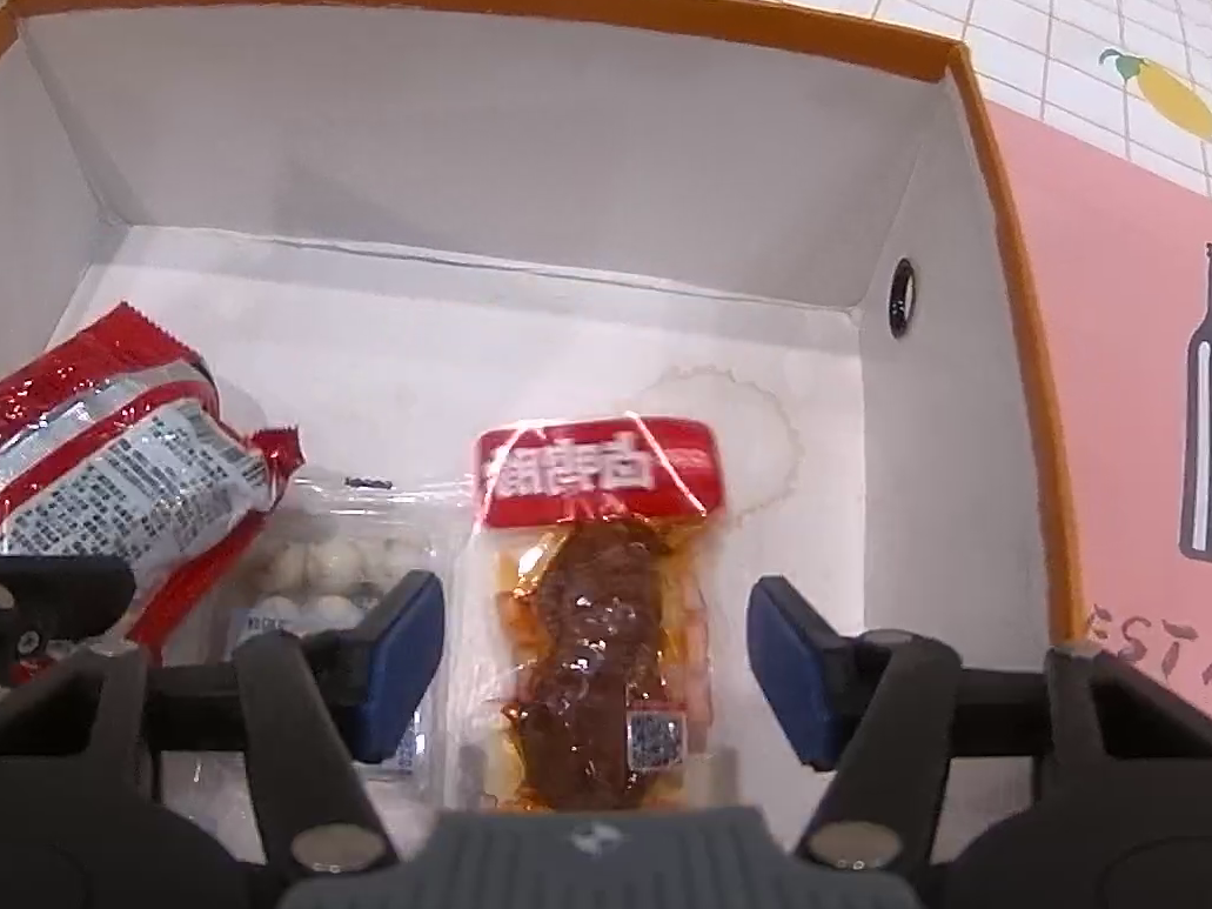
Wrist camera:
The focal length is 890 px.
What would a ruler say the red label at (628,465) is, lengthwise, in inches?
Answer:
3 inches
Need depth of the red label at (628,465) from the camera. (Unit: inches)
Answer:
9 inches
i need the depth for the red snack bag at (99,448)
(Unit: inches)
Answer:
7 inches
